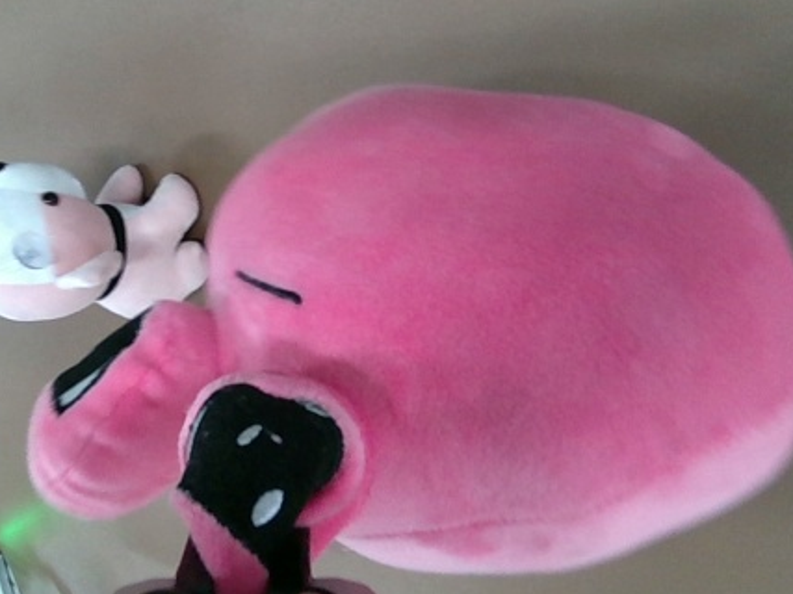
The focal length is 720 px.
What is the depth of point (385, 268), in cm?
17.5
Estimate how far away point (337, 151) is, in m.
0.199
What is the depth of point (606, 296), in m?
0.187
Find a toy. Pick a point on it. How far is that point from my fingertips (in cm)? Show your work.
Where the fingertips would meet: pixel (252, 546), depth ≈ 16.4 cm
Toy: pixel (41, 253), depth ≈ 46.3 cm
Ahead = object depth - fingertip depth = 46.3 - 16.4 = 29.9 cm
Right of the fingertips ≈ -15.6 cm
Down from the fingertips ≈ -8.0 cm
Straight-line distance = √(ahead² + right² + down²) = √(29.9² + (-15.6)² + (-8.0)²) = 34.7 cm
